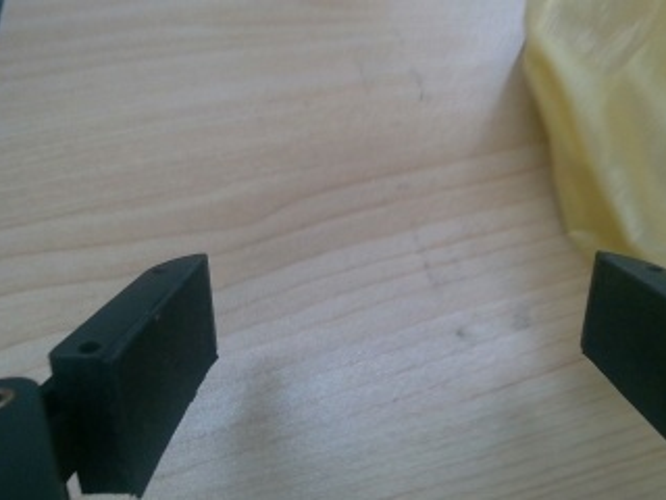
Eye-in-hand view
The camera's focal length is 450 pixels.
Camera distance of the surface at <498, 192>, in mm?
From the viewpoint of this photo, the surface at <498, 192> is 149 mm away.
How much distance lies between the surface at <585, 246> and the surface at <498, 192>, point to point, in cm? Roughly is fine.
From the surface at <585, 246> to the surface at <498, 192> it is 3 cm.
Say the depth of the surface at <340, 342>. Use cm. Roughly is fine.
Relative to the camera, the surface at <340, 342> sits at a depth of 13 cm.
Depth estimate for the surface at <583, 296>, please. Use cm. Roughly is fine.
The distance from the camera to the surface at <583, 296> is 13 cm.
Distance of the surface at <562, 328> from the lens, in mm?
From the viewpoint of this photo, the surface at <562, 328> is 126 mm away.
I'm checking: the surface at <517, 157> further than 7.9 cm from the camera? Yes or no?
Yes
